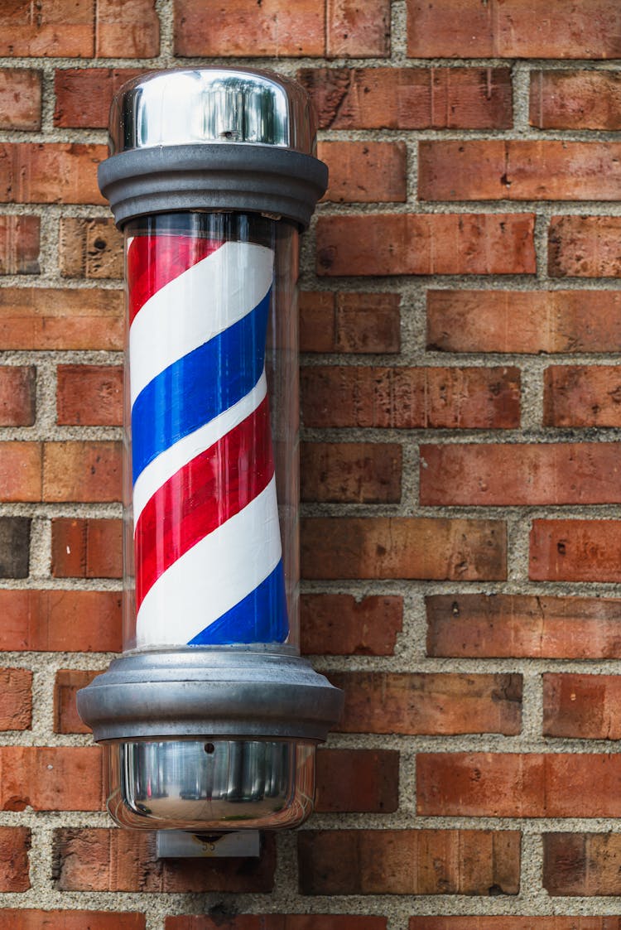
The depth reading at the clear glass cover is 1.51 m.
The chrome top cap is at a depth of 1.51 m.
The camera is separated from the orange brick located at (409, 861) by 1.69 m.
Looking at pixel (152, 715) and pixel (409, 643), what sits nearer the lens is pixel (152, 715).
